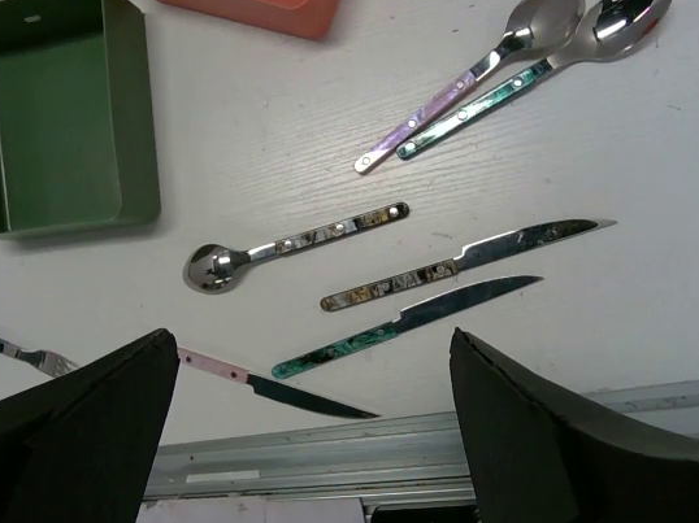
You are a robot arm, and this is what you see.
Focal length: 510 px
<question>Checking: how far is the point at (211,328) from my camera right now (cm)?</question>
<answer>45.7</answer>
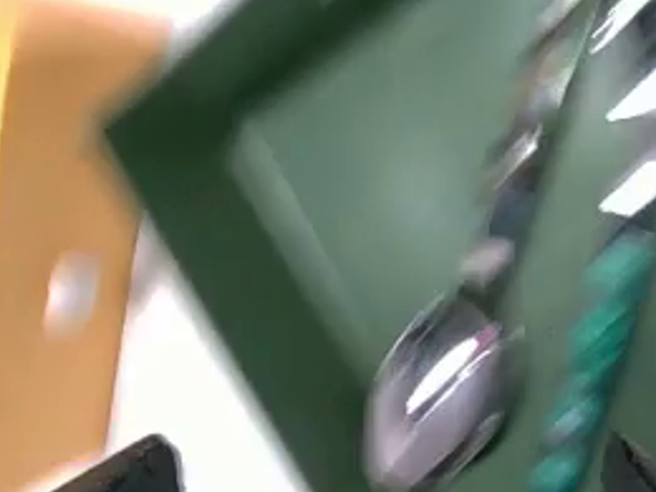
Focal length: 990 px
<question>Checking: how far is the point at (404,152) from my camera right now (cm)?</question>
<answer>31.6</answer>
